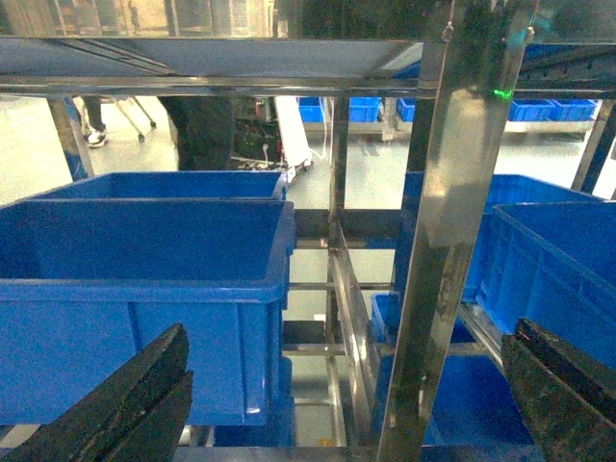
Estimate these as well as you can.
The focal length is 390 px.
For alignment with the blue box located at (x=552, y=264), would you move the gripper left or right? Looks like right.
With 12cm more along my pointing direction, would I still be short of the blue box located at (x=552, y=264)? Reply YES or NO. YES
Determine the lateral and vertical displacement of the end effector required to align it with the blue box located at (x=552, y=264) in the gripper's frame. The gripper should go 26.3cm to the right and 18.0cm down.
